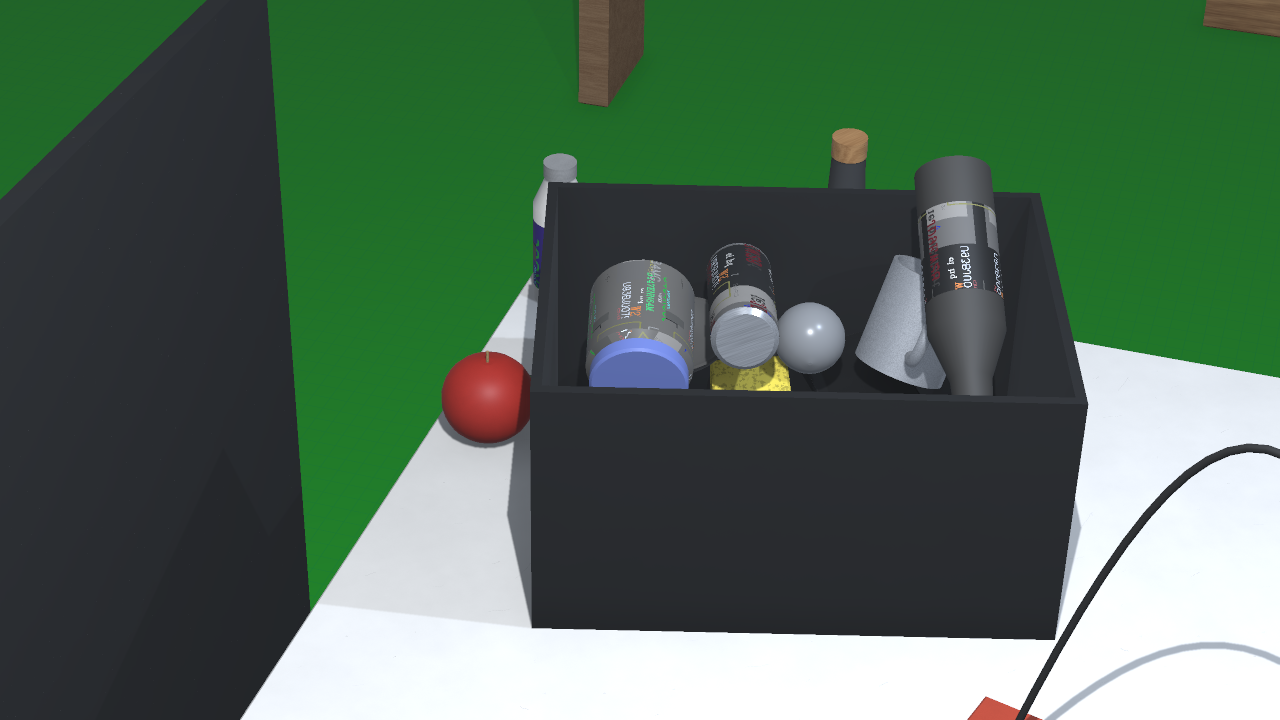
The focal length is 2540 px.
For this image, determine the depth of the can at (742, 306).
=> 6 ft.
nearer the camera? point (157, 566) or the ball at (810, 338)
=> The ball at (810, 338).
What's farther from the viewpoint: point (969, 146) or the bottle at (961, 270)?
=> Point (969, 146).
Is the distance from the camera to point (707, 590) smaller than the distance from the camera to point (210, 368)? True or false?
=> True.
distance camera the jar at (641, 327)
=> 6 ft.
Estimate depth: point (98, 340).
=> 7 ft.
please estimate depth for point (790, 268)
=> 7 ft.
What is the direct line distance between point (98, 340) and the ball at (810, 338)?
=> 2 ft.
